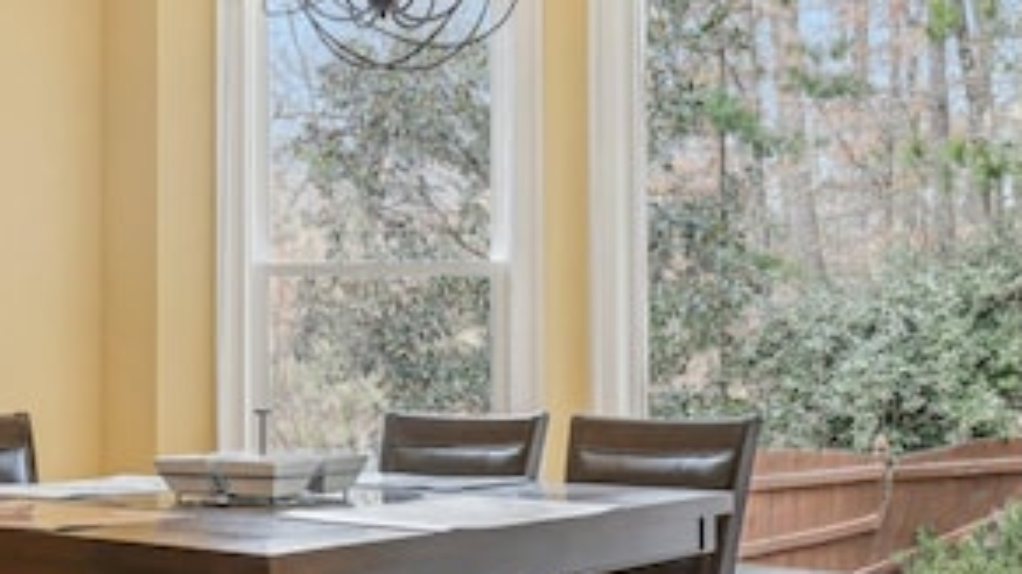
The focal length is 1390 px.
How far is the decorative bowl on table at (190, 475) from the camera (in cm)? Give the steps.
Edge pixels: (154, 468), (219, 468)
Physical size ~ 11.4 cm
Apparent size = 219 - 154 = 65 px
Distance from the camera = focal length * physical size / apparent size = 1390 * 11.4 / 65 = 243.8 cm
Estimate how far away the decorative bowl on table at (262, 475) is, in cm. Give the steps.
Edge pixels: (214, 468), (321, 465)
Physical size ~ 18.2 cm
Apparent size = sqrt((321 - 214)**2 + (468 - 465)**2) = 107 px
Distance from the camera = focal length * physical size / apparent size = 1390 * 18.2 / 107 = 236.4 cm
